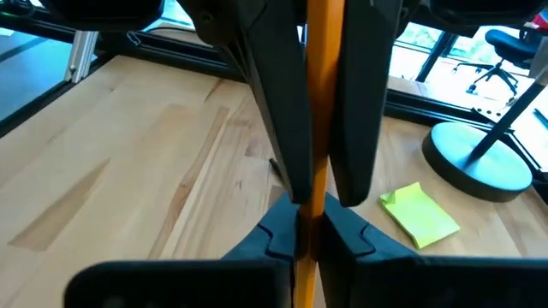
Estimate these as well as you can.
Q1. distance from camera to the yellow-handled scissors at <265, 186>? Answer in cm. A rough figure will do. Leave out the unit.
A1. not in the image

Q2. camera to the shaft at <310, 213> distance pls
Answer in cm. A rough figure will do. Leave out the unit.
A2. 8

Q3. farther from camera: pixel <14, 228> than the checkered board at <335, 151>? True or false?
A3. not in frame

